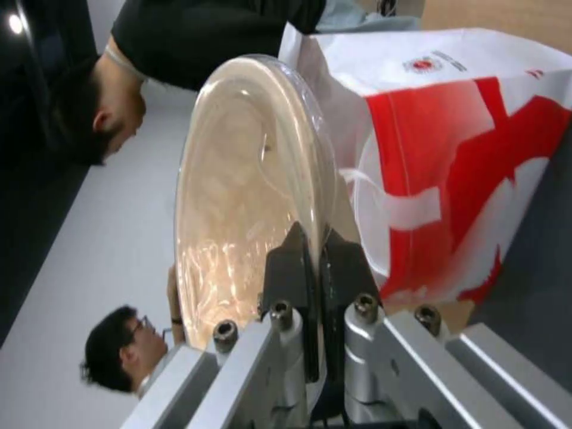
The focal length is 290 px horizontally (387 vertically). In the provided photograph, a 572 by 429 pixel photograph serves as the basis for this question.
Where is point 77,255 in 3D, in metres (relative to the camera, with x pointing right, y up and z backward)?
(-2.502, -0.313, -3.468)

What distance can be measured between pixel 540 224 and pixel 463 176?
0.680 feet

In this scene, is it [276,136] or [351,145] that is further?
[351,145]

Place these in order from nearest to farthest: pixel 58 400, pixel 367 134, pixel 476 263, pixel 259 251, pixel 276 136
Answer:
pixel 276 136, pixel 259 251, pixel 367 134, pixel 476 263, pixel 58 400

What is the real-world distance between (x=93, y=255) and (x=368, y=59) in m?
4.036

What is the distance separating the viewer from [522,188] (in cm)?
33.5

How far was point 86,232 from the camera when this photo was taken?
353.3cm

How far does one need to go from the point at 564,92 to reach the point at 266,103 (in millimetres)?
370

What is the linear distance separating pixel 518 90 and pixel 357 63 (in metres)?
0.167

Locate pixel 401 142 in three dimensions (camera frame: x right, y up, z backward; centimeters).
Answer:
(10.3, 5.2, -25.5)

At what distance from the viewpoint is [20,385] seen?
8.751 feet

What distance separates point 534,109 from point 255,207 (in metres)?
0.319

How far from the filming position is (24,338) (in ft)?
9.525

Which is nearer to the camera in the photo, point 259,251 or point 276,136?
point 276,136

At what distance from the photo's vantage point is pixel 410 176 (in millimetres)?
251

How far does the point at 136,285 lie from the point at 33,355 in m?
1.007

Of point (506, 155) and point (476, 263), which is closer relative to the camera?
point (506, 155)

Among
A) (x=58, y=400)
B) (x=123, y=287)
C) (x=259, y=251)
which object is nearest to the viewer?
(x=259, y=251)

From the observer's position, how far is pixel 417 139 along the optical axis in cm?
26.0

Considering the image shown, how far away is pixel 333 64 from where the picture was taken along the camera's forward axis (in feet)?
1.080

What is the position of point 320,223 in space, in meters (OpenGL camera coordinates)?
(0.016, -0.001, -0.132)

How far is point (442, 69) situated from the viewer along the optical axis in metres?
0.302

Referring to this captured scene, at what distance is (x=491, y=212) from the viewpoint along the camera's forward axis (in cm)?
31.5
